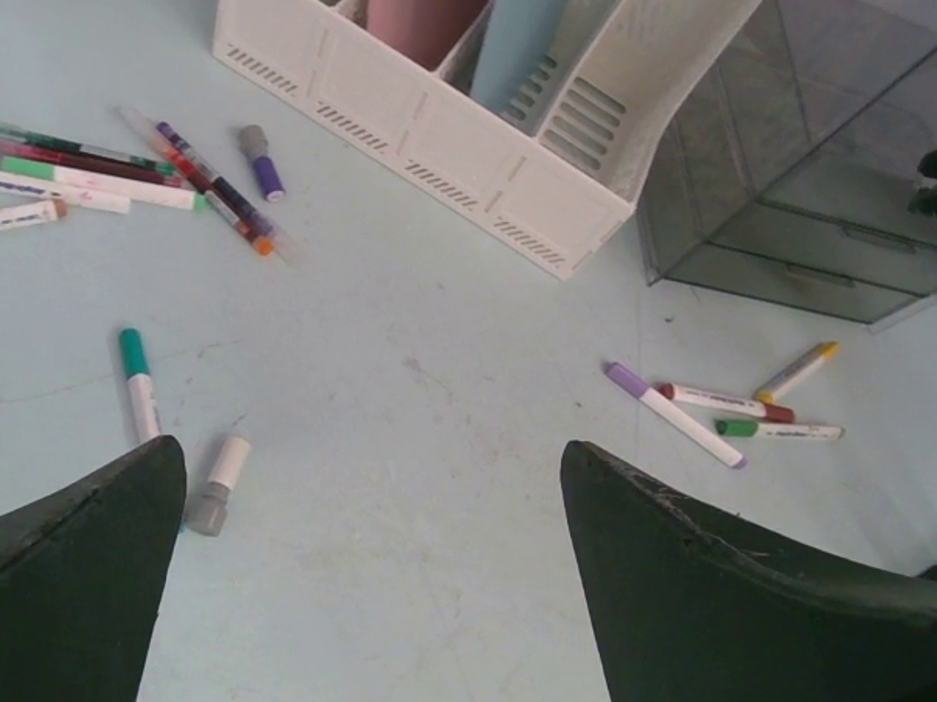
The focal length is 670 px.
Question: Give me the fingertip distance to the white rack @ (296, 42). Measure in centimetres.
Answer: 40.6 centimeters

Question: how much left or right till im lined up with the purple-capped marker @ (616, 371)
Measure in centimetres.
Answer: right: 18.1 centimeters

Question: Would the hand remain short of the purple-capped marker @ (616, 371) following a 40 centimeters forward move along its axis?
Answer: no

